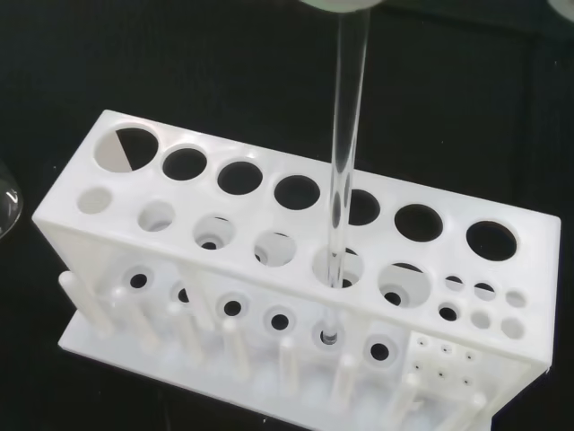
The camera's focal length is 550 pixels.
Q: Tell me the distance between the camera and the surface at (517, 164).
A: 38.2 centimeters.
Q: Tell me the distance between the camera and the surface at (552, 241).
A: 24.2 centimeters.
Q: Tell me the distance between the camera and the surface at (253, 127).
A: 40.2 centimeters.
